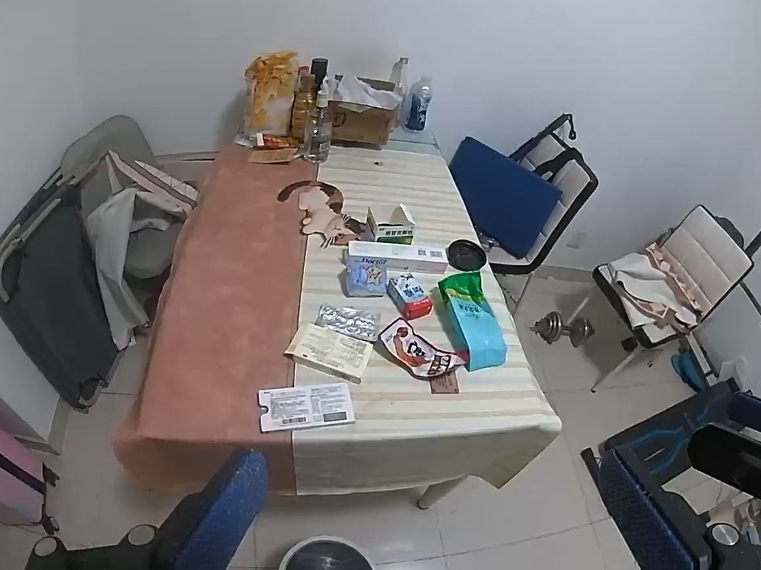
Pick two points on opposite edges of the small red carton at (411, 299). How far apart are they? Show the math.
Real size ~ 10.0 cm
Opposite edges: (396, 275), (422, 316)
Size in the image = sqrt((422 - 396)**2 + (316 - 275)**2) = 49 px
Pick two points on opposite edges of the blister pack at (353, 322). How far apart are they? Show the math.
Real size ~ 12.3 cm
Opposite edges: (319, 311), (379, 331)
Size in the image = sqrt((379 - 319)**2 + (331 - 311)**2) = 63 px
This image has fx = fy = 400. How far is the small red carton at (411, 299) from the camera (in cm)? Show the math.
Depth = focal length * real size / size in the image = 400 * 10.0 / 49 = 81.6 cm
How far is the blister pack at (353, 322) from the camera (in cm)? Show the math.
Depth = focal length * real size / size in the image = 400 * 12.3 / 63 = 78.1 cm
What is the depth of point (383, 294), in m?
0.796
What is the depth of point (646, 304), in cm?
151.6
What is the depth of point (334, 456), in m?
0.631
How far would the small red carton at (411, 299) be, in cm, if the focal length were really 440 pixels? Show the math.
Depth = focal length * real size / size in the image = 440 * 10.0 / 49 = 89.8 cm
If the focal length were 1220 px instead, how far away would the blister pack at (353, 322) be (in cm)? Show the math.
Depth = focal length * real size / size in the image = 1220 * 12.3 / 63 = 238.2 cm
